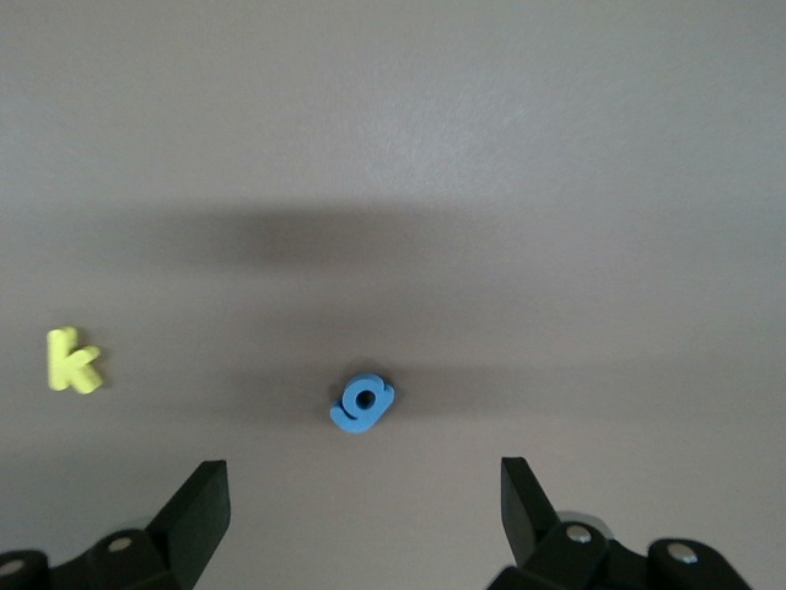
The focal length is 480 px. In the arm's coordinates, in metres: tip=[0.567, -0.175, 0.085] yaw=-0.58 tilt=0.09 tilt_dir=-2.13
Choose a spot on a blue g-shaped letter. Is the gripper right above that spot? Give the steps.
Blue g-shaped letter: at (362, 402)
Going straight down, the gripper lands at: (372, 380)
Error right in the image ≈ -0.006 m
Error up in the image ≈ -0.015 m
Image right, in the arm's axes = (cos(yaw), sin(yaw)) = (cos(-0.58), sin(-0.58)) = (0.836, -0.548)
Image up, in the arm's axes = (-sin(yaw), cos(yaw)) = (0.548, 0.836)
Move = error right · image right + error up · image up = -0.006 · (0.836, -0.548) + (-0.015) · (0.548, 0.836) = (-0.013, -0.009) m
Goal = tip + move = (0.567, -0.175) + (-0.013, -0.009) = (0.554, -0.184) m
Length of the move = √((-0.013)² + (-0.009)²) = 0.016 m
Lined up (within 0.02 m)? 0.016 < 0.02, so yes
